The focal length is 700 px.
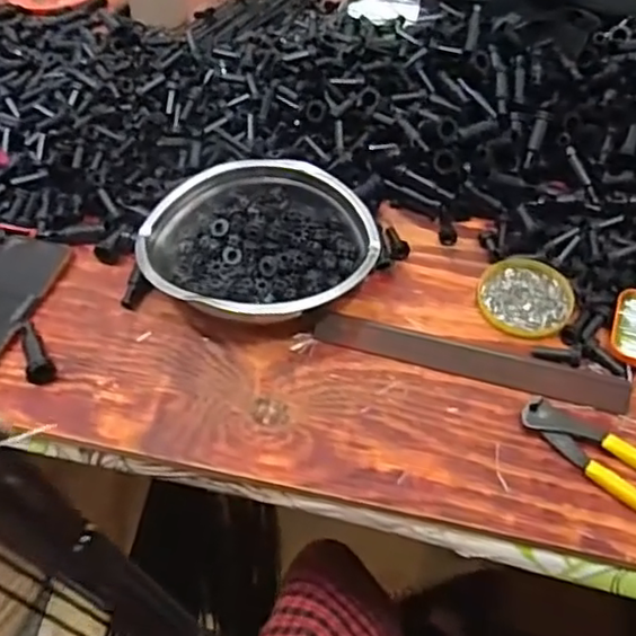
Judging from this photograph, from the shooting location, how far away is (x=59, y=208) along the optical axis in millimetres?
751

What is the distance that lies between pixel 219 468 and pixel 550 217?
1.321 ft

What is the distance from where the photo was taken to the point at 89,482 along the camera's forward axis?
132.6cm

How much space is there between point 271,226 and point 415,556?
30.29 inches

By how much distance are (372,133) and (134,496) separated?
91.5 centimetres

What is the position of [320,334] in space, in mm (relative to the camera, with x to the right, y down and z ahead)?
(3, 13, 639)

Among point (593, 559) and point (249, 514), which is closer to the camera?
point (593, 559)

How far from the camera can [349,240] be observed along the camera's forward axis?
66.4 centimetres

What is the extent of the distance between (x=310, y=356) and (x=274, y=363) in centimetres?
3.3

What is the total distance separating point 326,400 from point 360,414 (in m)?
0.031

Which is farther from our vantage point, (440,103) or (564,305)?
(440,103)

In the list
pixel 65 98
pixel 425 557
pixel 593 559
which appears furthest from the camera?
pixel 425 557

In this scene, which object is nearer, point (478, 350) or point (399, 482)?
point (399, 482)

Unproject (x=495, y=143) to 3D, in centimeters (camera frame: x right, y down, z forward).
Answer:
(18.5, -18.1, 70.6)

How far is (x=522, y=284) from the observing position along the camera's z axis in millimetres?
664

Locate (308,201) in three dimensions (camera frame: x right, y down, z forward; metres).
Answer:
(-0.010, -0.119, 0.701)

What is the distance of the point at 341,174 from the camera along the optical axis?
2.388 ft

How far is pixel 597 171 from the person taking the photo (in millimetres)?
714

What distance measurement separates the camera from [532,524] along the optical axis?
53.5cm

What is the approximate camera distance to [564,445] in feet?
1.830

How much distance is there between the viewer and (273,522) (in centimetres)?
133.2

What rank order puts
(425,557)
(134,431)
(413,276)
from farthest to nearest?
1. (425,557)
2. (413,276)
3. (134,431)

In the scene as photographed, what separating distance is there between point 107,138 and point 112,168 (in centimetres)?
4.3
